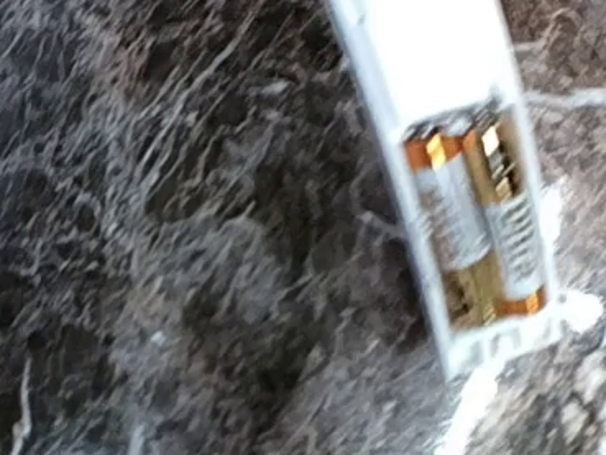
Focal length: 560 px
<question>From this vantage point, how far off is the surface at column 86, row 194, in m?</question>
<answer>0.143</answer>
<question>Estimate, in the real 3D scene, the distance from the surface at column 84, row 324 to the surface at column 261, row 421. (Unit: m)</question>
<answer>0.053</answer>
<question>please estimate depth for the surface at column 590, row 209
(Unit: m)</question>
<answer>0.153</answer>
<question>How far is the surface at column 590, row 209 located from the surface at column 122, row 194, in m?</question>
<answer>0.133</answer>
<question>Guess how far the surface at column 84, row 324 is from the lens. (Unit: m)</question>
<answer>0.138</answer>
